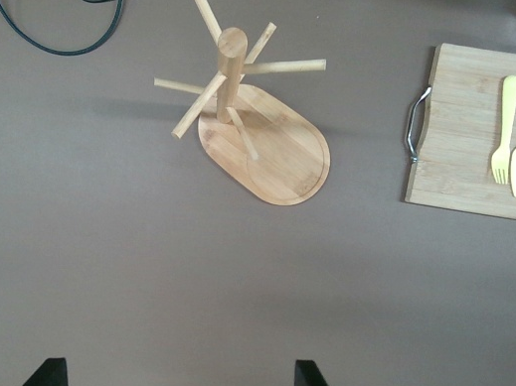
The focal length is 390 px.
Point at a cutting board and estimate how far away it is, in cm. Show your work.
Pixel: (450, 177)
Endpoints: (461, 211), (485, 50)
Size in pixels = √((485 - 461)² + (211 - 50)²) = 163 px
Real size ≈ 24.0 cm
Distance = focal length · real size / size in pixels = 390 · 24.0 / 163 = 57.4 cm
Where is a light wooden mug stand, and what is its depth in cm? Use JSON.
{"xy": [275, 153], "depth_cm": 59.6}
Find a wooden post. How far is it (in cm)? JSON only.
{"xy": [232, 43], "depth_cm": 31.2}
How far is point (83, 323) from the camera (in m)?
0.64
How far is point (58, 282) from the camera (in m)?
0.63
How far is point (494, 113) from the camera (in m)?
0.58
